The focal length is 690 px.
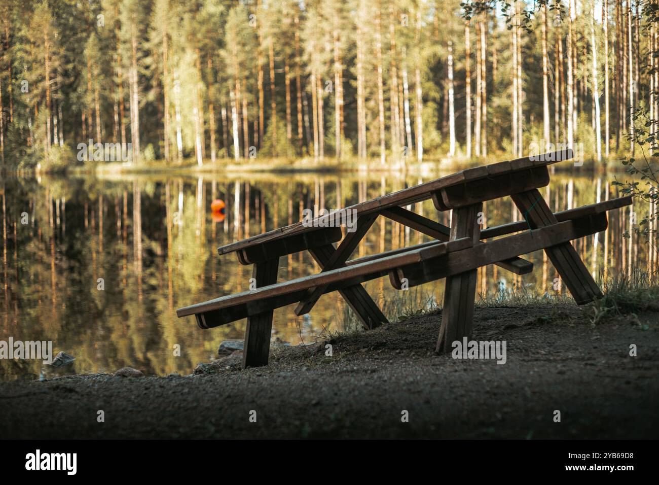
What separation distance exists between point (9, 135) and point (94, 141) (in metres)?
13.9

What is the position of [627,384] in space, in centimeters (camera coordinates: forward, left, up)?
(454, -195, -93)

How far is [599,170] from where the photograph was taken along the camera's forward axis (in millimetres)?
41875

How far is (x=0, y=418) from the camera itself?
15.0 feet

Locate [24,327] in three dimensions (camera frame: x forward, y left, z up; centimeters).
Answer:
(1168, 516, -144)

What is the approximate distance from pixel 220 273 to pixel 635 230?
10539mm

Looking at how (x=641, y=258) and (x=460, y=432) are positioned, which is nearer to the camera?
(x=460, y=432)

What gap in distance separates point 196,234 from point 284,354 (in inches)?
662

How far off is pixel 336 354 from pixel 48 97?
219 ft

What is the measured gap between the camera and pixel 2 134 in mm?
63500

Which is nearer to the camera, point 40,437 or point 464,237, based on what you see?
point 40,437

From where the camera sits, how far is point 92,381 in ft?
22.4

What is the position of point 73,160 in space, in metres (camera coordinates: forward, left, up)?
(69.00, 25.50, 8.21)

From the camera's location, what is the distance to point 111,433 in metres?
4.27

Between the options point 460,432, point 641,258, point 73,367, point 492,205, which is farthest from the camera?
point 492,205

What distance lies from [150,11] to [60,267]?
68490mm

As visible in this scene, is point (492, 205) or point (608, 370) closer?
point (608, 370)

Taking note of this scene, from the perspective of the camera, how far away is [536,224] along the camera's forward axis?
21.5ft

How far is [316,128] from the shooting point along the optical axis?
69.9 meters

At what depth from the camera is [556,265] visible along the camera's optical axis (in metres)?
6.64

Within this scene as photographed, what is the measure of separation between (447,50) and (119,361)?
5816 cm

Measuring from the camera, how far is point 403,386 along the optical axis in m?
4.96

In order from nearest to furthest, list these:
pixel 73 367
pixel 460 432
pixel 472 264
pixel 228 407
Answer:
pixel 460 432, pixel 228 407, pixel 472 264, pixel 73 367
